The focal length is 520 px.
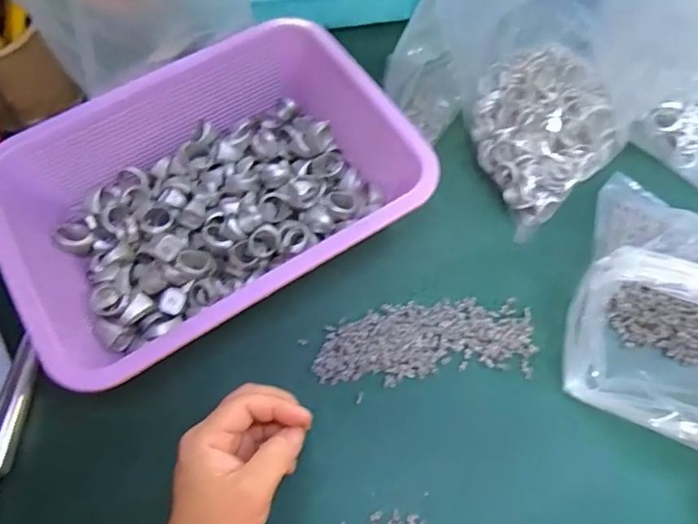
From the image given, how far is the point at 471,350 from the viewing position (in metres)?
0.415

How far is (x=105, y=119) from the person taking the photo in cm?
46.0

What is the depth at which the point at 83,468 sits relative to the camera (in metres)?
0.412

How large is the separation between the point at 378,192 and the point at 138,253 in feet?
0.687

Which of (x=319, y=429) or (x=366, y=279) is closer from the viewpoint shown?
(x=319, y=429)

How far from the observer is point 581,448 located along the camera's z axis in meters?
0.400

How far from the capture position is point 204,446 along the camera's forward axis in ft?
1.037

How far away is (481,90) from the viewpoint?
477mm

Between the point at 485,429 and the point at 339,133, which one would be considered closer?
the point at 485,429

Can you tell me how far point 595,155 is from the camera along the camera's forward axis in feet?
1.465

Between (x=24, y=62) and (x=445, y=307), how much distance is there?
1.412 feet

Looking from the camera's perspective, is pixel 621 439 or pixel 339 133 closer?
pixel 621 439

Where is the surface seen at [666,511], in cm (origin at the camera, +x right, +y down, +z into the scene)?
(22.4, 17.5, 37.9)

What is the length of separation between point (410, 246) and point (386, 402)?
0.438 feet

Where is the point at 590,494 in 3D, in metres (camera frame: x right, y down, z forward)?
(0.177, 0.170, 0.393)

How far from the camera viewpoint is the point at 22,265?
0.359 m

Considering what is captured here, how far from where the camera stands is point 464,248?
454 millimetres

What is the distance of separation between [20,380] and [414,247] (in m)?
0.330

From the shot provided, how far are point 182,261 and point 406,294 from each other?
7.30 inches

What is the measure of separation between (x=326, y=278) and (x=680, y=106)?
35.7 centimetres

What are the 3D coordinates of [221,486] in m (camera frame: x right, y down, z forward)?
(-0.074, 0.129, 0.305)
